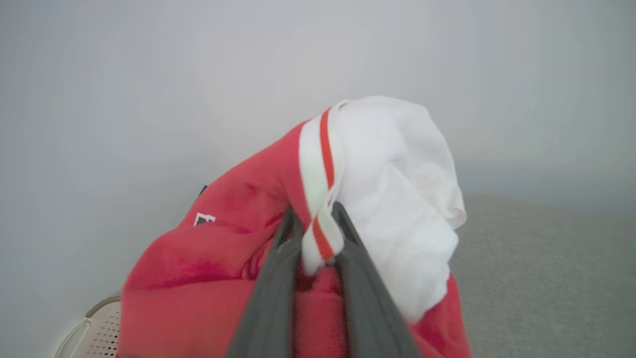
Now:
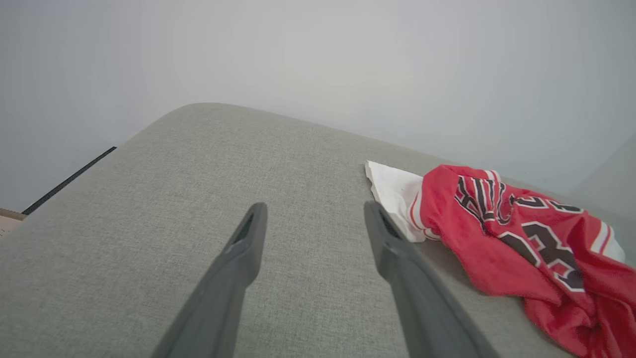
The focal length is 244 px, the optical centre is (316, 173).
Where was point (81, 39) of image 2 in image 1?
[154, 93]
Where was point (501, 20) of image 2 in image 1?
out of view
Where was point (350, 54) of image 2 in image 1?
[471, 100]
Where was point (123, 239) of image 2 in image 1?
out of view
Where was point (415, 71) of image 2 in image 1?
[574, 120]
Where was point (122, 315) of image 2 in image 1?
out of view
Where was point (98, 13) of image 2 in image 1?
[164, 69]
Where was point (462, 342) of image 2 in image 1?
on the gripper
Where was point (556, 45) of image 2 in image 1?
out of view
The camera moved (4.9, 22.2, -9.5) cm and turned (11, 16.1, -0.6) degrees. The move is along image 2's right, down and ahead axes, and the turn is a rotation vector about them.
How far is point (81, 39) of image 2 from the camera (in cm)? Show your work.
Match in image 1: (154, 93)
Lens distortion: too large to triangulate
Depth ≈ 52.6 cm
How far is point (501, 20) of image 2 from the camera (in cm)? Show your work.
Match in image 1: out of view, so can't triangulate
Depth ≈ 45.3 cm
